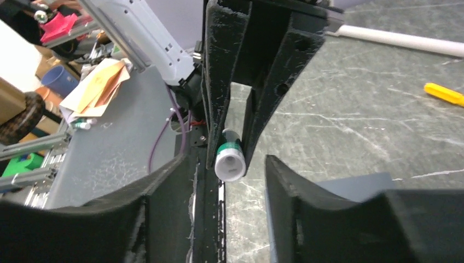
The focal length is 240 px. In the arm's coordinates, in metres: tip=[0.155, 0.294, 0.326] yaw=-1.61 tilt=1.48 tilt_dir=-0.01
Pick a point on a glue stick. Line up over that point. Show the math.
Glue stick: at (229, 165)
Spot straight below the gripper: (227, 160)
Gap right in the picture ≈ 0.001 m
Gap up in the picture ≈ -0.002 m
Picture right, in the arm's axes = (cos(yaw), sin(yaw)) = (cos(-1.61), sin(-1.61)) = (-0.039, -0.999)
Picture up, in the arm's axes = (-sin(yaw), cos(yaw)) = (0.999, -0.039)
Move = gap right × picture right + gap up × picture up = 0.001 × (-0.039, -0.999) + (-0.002) × (0.999, -0.039) = (-0.002, -0.001) m
Goal = tip + move = (0.155, 0.294) + (-0.002, -0.001) = (0.153, 0.293) m
Distance to move = √((-0.002)² + (-0.001)²) = 0.002 m
Already lined up (within 0.02 m)? 0.002 < 0.02, so yes
